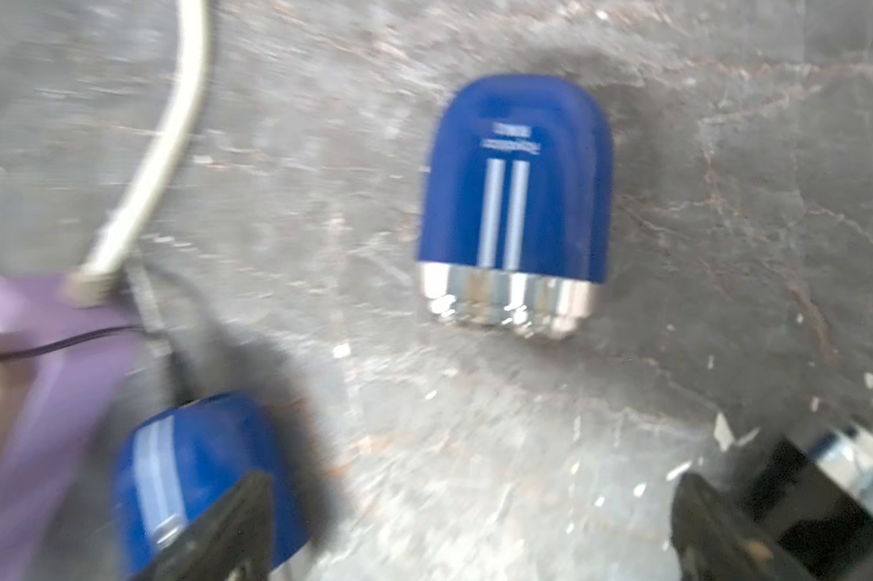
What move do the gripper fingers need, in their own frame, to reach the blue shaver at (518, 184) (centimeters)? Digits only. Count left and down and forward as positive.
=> [-1.0, -4.3, +5.5]
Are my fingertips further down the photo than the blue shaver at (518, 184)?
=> yes
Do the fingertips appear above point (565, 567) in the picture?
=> yes
